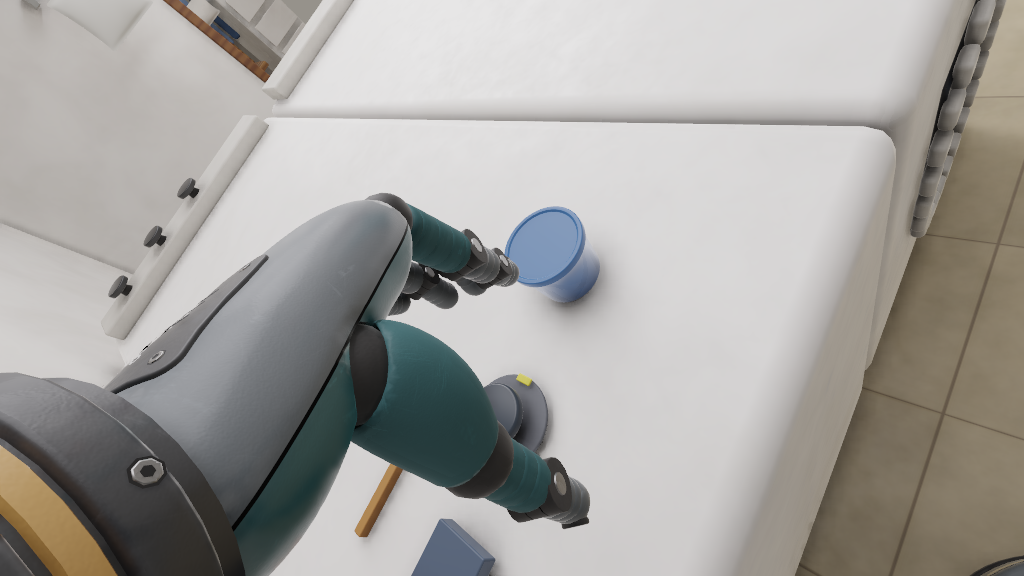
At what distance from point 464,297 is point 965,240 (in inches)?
51.79

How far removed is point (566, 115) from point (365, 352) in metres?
0.703

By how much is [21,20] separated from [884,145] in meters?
3.545

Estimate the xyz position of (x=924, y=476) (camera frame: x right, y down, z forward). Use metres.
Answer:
(0.911, 0.417, 1.009)

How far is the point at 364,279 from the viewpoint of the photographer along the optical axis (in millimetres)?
104

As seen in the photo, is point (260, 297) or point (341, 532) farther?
point (341, 532)

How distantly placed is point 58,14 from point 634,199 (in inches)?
130.86

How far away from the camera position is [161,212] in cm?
285.9

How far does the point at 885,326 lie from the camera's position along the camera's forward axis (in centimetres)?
116.2

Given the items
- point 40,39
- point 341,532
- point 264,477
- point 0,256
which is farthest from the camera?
point 40,39

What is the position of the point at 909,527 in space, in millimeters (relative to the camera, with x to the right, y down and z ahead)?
(860, 518, 988)

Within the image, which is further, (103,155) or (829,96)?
(103,155)

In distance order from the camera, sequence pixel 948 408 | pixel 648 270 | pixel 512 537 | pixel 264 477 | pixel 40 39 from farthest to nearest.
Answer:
pixel 40 39 → pixel 948 408 → pixel 648 270 → pixel 512 537 → pixel 264 477

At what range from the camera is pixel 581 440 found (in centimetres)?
46.9

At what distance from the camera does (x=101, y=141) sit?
2.583 meters

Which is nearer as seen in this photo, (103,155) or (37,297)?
(37,297)

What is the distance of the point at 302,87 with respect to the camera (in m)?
1.443

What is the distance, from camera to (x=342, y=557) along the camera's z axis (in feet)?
1.867

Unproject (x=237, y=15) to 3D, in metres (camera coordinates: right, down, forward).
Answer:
(-2.248, -2.231, 3.738)

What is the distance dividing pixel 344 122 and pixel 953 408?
158.1 centimetres

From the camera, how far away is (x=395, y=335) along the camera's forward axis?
100 millimetres

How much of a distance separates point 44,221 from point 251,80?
141.2 centimetres

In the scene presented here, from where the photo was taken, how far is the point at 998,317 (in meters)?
1.055
